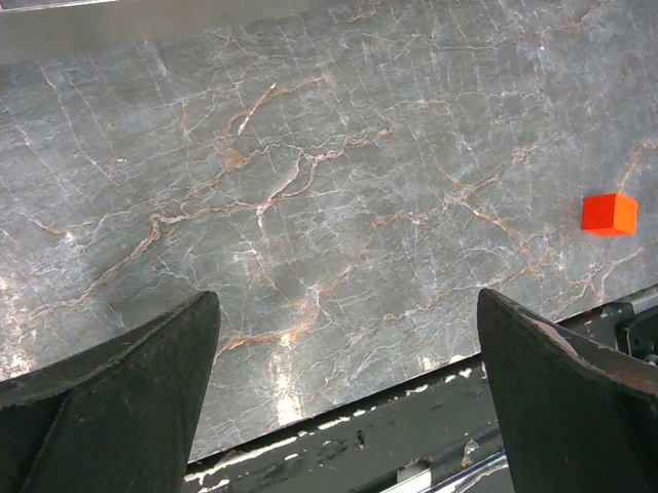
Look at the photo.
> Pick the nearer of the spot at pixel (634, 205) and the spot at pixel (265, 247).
The spot at pixel (265, 247)
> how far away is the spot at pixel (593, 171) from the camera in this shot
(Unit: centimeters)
About 32.4 centimetres
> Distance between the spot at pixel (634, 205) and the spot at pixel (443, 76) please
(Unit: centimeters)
About 16.8 centimetres
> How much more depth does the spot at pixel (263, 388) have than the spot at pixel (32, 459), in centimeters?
About 15.4 centimetres
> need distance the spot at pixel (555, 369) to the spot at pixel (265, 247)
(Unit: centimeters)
About 15.5 centimetres
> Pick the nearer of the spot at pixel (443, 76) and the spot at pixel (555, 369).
The spot at pixel (555, 369)
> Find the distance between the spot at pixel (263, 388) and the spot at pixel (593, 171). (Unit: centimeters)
About 28.5 centimetres
